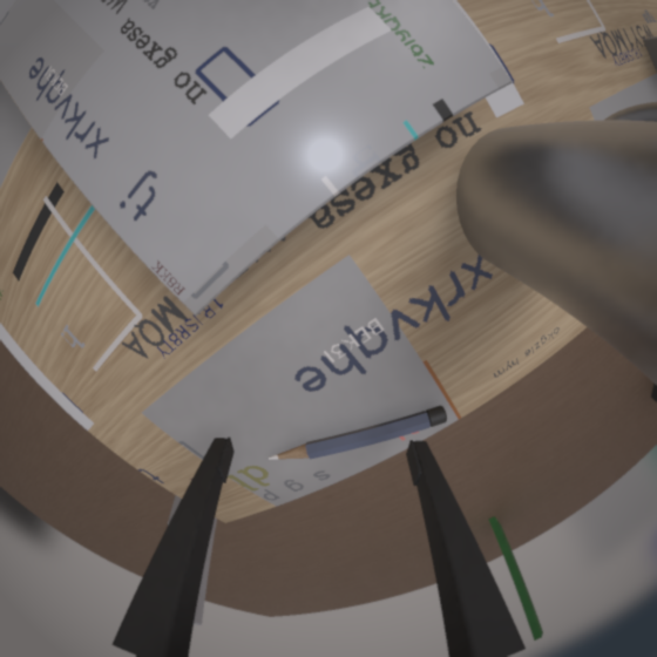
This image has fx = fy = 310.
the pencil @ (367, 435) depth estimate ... 158 millimeters
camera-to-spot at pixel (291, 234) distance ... 114 millimeters
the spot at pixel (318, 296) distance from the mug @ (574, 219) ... 97 millimeters
